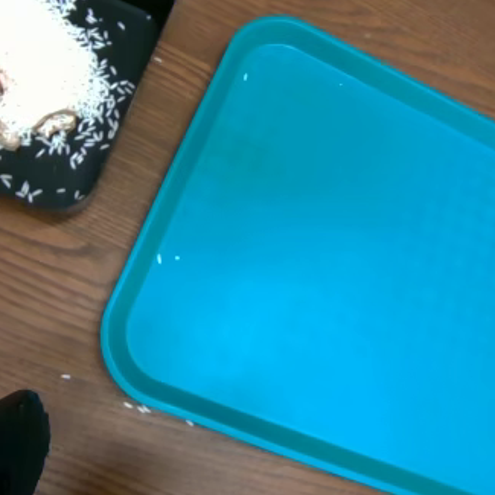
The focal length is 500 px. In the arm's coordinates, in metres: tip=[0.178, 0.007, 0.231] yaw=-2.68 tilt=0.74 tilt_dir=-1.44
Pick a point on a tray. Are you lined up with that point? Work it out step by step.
Tray: at (386, 282)
Where the gripper would land if lowered straight down: (175, 377)
Gap right in the picture ~ 0.151 m
Gap up in the picture ~ 0.070 m
Picture right, in the arm's axes = (cos(yaw), sin(yaw)) = (cos(-2.68), sin(-2.68)) = (-0.895, -0.445)
Picture up, in the arm's axes = (-sin(yaw), cos(yaw)) = (0.445, -0.895)
Move = gap right * picture right + gap up * picture up = 0.151 * (-0.895, -0.445) + 0.070 * (0.445, -0.895) = (-0.104, -0.130) m
Goal = tip + move = (0.178, 0.007) + (-0.104, -0.130) = (0.074, -0.123) m
Length of the move = sqrt((-0.104)**2 + (-0.130)**2) = 0.166 m
Lined up (within 0.02 m)? 0.166 >= 0.02, so no
